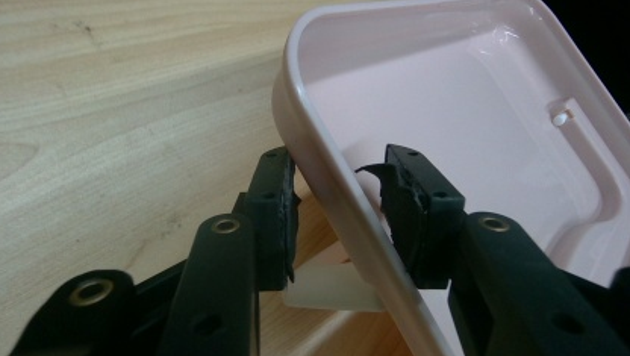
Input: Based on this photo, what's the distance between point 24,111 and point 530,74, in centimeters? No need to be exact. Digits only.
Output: 32
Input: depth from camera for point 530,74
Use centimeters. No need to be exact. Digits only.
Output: 25
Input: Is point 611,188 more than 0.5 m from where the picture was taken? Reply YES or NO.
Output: NO
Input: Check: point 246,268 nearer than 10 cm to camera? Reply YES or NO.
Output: YES
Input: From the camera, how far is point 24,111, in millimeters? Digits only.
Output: 152
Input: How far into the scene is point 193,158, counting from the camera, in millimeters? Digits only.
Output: 184
